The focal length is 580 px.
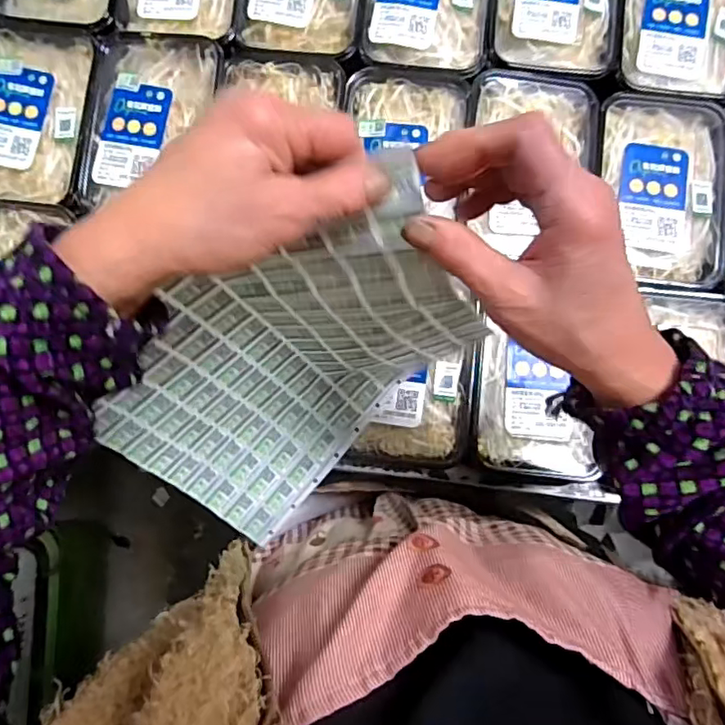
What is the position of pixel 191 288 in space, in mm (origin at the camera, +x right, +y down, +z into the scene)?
(-105, -45, 353)

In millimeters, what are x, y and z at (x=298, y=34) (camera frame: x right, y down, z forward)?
(-62, -318, 560)

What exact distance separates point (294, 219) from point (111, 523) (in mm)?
1200

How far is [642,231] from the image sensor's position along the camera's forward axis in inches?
20.89

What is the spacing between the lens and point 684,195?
53.0 centimetres

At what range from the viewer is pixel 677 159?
533 mm

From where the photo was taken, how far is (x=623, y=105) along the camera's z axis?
1.822 feet

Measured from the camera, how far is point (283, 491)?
48.9 centimetres

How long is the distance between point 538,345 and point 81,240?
0.196m

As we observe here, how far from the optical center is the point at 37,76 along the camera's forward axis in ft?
1.829

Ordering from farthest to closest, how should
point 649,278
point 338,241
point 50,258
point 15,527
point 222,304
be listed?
point 649,278
point 222,304
point 338,241
point 15,527
point 50,258

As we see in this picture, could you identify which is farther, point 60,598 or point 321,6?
point 60,598

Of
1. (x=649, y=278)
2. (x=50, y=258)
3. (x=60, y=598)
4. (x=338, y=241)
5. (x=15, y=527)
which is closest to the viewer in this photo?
(x=50, y=258)

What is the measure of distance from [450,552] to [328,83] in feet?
1.499

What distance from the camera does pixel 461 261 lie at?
260 millimetres

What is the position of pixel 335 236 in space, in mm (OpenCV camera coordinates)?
(-14, -66, 305)

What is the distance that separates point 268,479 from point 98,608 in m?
0.835

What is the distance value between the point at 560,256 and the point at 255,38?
46.3 centimetres

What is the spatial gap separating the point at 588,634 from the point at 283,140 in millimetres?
242

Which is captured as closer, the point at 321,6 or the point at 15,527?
the point at 15,527

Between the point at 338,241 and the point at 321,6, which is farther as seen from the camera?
the point at 321,6

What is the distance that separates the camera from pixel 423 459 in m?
0.517

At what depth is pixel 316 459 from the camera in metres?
0.499
